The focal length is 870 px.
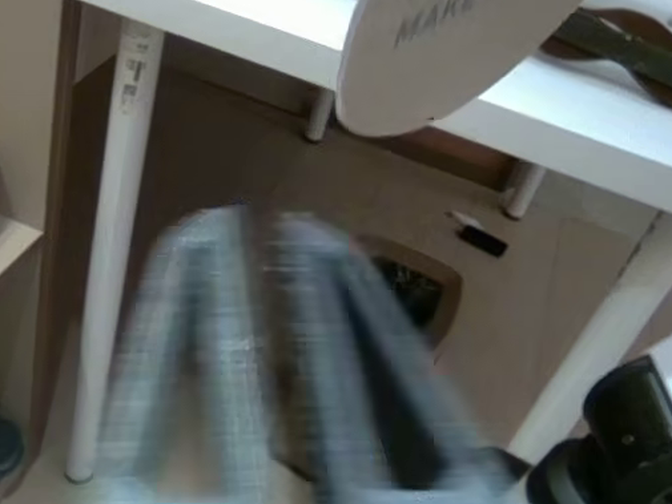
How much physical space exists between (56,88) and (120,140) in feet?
0.25

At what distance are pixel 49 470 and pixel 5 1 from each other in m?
0.62

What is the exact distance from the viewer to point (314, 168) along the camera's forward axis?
181.6 centimetres

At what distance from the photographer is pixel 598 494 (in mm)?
520

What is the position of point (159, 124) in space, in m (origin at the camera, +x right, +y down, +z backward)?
(-0.370, -0.266, -1.777)

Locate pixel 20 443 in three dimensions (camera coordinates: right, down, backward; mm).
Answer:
(-387, 236, -1017)

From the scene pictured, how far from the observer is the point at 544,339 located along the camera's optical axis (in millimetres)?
1639

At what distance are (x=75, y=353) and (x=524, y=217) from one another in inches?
43.59

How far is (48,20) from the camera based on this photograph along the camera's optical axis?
71.8 centimetres

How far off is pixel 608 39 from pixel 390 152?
1.28 meters

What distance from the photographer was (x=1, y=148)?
801 mm

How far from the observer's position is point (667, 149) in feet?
2.13

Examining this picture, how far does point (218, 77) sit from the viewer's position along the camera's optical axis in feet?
6.41

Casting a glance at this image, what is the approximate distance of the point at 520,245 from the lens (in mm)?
1843

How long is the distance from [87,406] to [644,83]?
0.68 metres

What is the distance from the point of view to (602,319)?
765mm

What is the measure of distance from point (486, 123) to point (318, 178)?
1.16 metres

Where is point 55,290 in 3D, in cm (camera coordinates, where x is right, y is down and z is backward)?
(-31.6, 4.3, -94.2)
